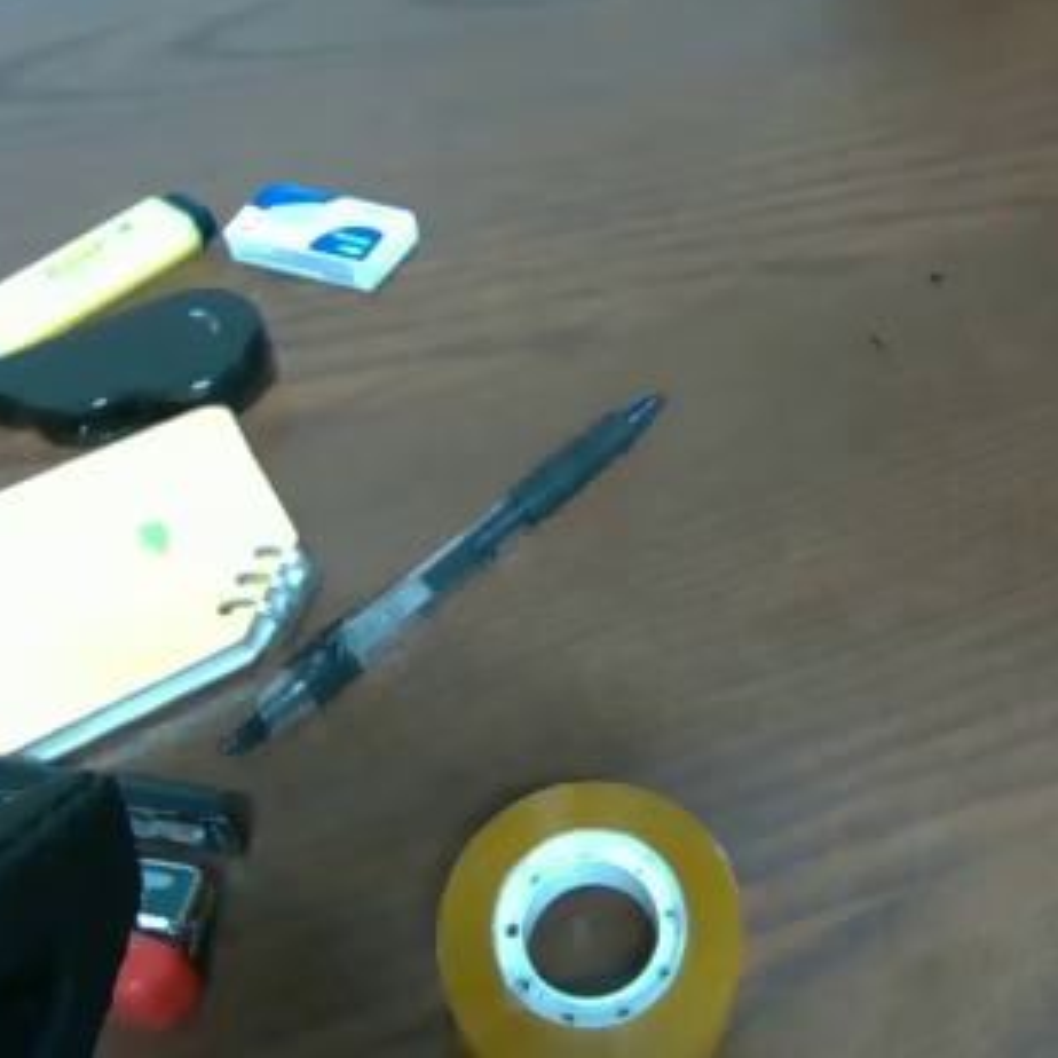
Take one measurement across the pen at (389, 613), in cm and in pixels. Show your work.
Real span: about 14.5 cm
Edges: (223, 749), (657, 395)
Span in the image = sqrt((657 - 223)^2 + (749 - 395)^2) = 560 px
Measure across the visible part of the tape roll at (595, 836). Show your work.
Real span: about 5.4 cm
Edges: (441, 920), (740, 920)
Span in the image = 740 - 441 = 299 px
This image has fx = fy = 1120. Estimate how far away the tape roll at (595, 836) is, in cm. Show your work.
Distance = focal length * real span / span in the image = 1120 * 5.4 / 299 = 20.2 cm
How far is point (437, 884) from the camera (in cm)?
22.6
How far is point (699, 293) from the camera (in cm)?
35.4
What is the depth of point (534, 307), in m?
0.351
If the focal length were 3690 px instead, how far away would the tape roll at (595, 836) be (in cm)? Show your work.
Distance = focal length * real span / span in the image = 3690 * 5.4 / 299 = 66.6 cm
